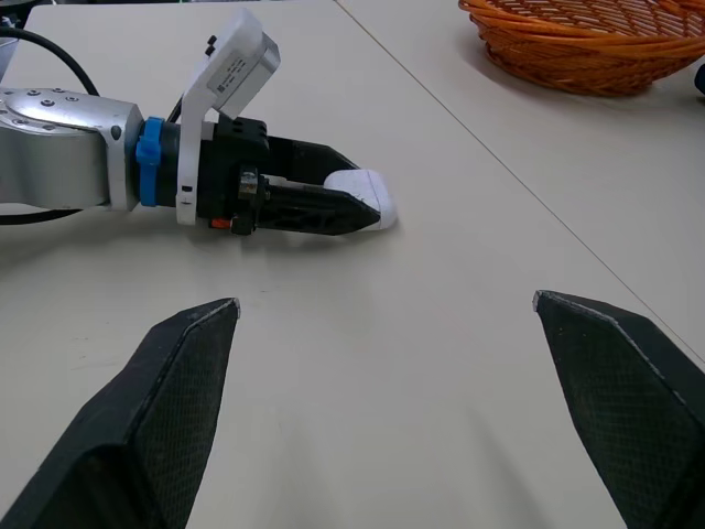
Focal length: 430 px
From where this photo was taken, how far away is the spot at 213,81? In mm, please. Digits only. Answer: 225
Determine the distance from the spot at 213,81 to the spot at 687,338. In mm, please. Digits only. Answer: 316
Can you tell me which is farther away, the spot at 540,158 or the spot at 431,88? Answer: spot at 431,88
Please tell me the depth of the spot at 687,338 as seen from the camera. In mm, please. Digits only. Answer: 261
Please determine whether the spot at 666,24 is closer to the camera than the spot at 217,194. True or false? Answer: false
Would you say the spot at 345,186 sits under 200 millimeters away from the camera? True or false? Answer: false
how far is it the spot at 431,88 to the spot at 345,186
In mm, please. Digits only. Answer: 246
